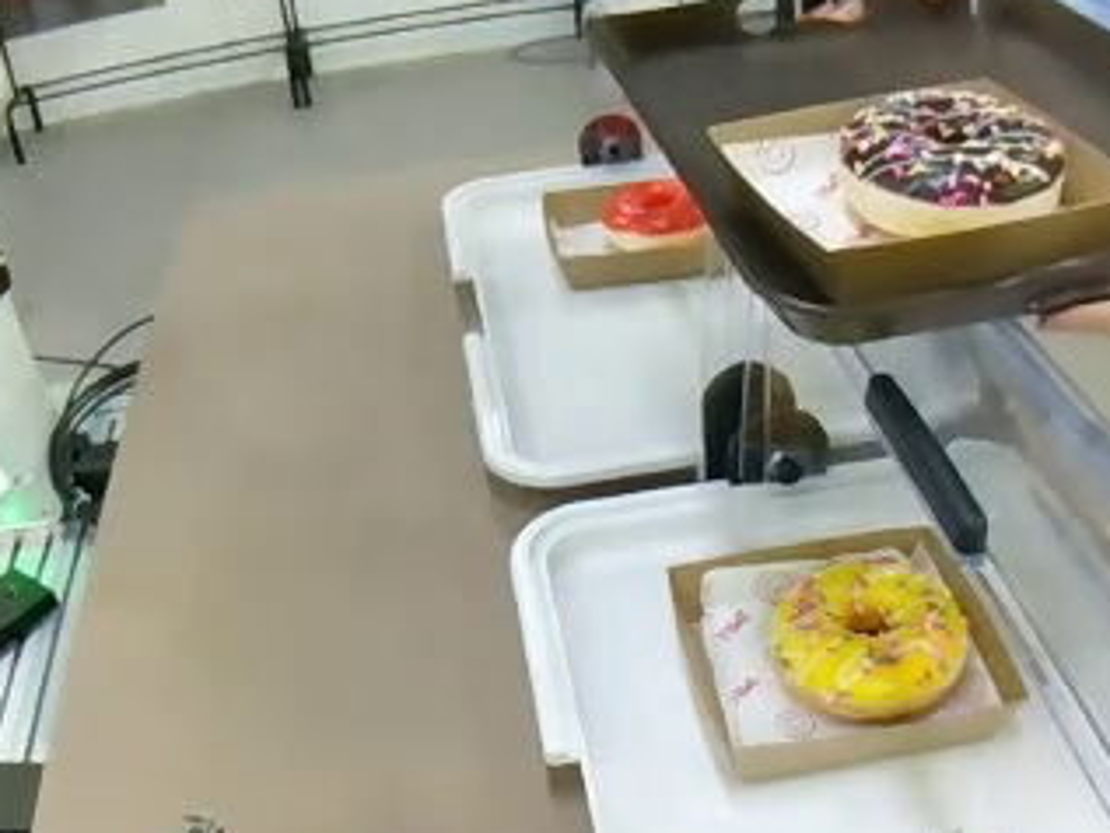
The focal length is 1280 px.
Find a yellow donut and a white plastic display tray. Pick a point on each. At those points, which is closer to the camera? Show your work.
Yellow donut: at (873, 638), depth ≈ 57.8 cm
White plastic display tray: at (583, 376), depth ≈ 84.0 cm
Comparison: 57.8 < 84.0
Answer: yellow donut
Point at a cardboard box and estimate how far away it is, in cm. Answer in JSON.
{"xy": [933, 733], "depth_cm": 54.8}
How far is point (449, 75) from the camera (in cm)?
388.0
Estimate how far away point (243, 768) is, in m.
0.609
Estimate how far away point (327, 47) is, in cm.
402.2
